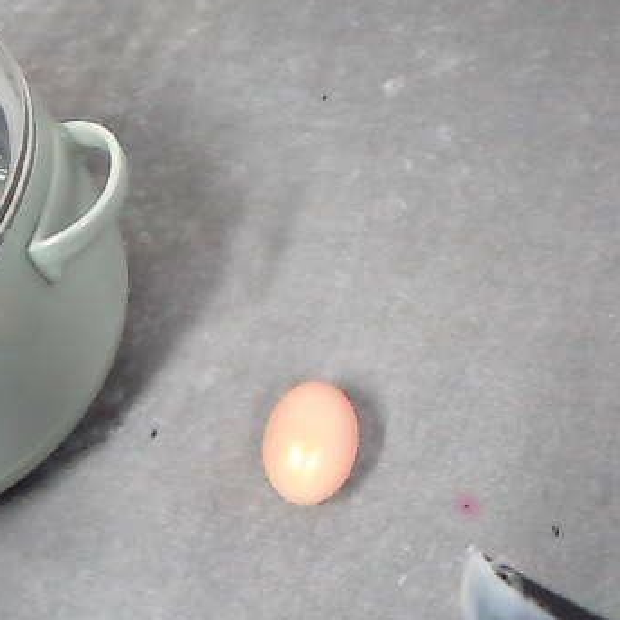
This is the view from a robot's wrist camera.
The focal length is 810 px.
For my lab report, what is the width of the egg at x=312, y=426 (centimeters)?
4.2 centimeters

